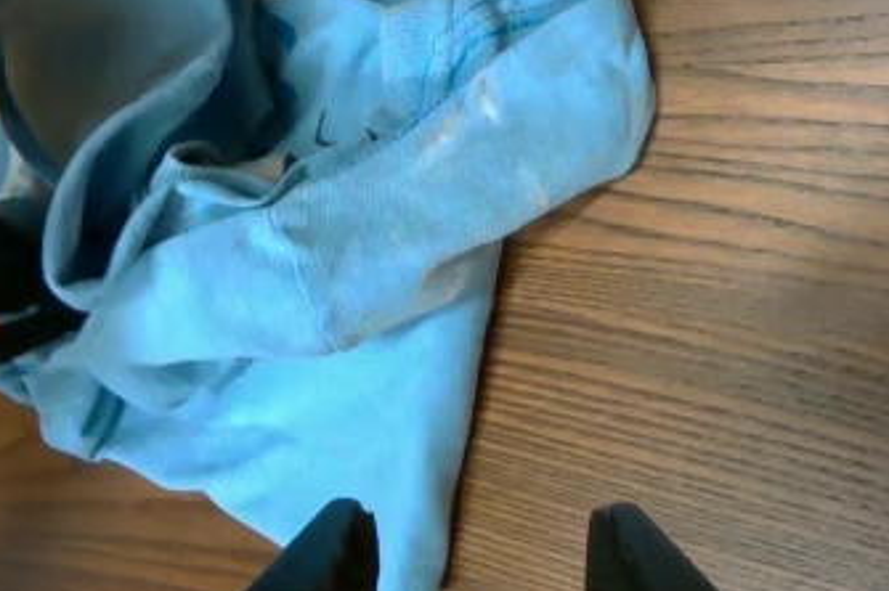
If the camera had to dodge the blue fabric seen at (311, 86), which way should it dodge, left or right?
Right.

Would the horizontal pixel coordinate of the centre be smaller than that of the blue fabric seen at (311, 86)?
No.

